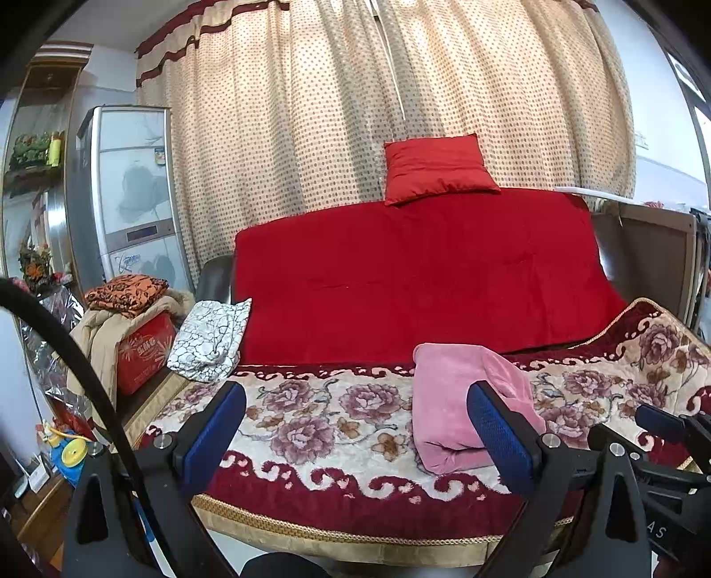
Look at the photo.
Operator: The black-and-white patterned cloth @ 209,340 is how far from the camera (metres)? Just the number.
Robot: 0.809
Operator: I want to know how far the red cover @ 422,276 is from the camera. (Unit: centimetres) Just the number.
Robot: 81.7
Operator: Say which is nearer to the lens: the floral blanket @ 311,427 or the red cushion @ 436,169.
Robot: floral blanket
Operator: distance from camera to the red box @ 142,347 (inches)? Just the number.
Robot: 26.6
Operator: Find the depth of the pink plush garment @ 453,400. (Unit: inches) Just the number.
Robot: 15.8
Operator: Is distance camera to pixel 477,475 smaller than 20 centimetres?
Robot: no
